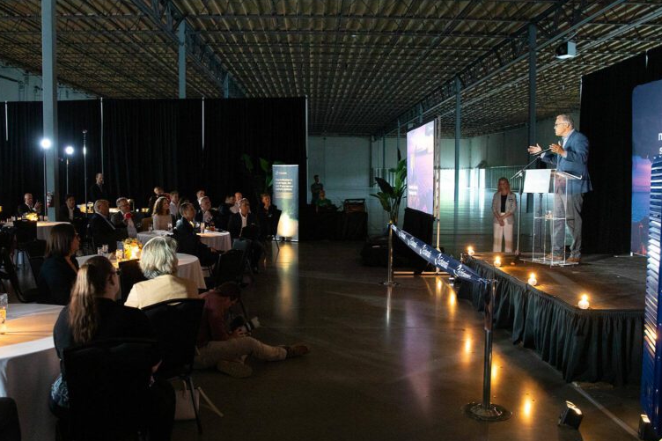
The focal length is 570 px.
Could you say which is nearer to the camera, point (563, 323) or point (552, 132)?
point (563, 323)

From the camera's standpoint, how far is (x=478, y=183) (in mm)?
41458

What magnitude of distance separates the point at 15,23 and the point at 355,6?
7778 millimetres

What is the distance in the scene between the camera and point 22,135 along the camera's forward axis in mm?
14274

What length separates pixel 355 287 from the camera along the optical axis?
774 cm

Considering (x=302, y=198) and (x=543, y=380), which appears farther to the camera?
(x=302, y=198)

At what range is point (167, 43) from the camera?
47.5ft

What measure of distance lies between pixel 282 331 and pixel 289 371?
1.08 meters

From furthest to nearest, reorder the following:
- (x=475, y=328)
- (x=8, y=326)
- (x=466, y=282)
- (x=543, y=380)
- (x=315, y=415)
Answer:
1. (x=466, y=282)
2. (x=475, y=328)
3. (x=543, y=380)
4. (x=315, y=415)
5. (x=8, y=326)

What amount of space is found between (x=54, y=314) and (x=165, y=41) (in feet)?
40.8

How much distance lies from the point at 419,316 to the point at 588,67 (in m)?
15.3

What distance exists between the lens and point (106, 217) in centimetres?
690

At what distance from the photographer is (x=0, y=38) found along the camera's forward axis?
13570 mm

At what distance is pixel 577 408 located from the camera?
11.6ft

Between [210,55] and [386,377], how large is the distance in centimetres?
1353

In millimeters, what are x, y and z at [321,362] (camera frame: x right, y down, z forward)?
(-78, 1139, 4541)

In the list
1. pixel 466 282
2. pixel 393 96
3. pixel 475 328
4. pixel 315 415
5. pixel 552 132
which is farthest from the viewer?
pixel 552 132

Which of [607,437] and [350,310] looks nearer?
[607,437]

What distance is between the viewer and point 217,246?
7.92m

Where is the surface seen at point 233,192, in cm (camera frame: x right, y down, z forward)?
(-245, -71, 1407)

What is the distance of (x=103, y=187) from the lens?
13730 millimetres

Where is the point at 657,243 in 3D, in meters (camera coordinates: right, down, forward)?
(1.79, 0.13, 3.28)

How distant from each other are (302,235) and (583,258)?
763 centimetres
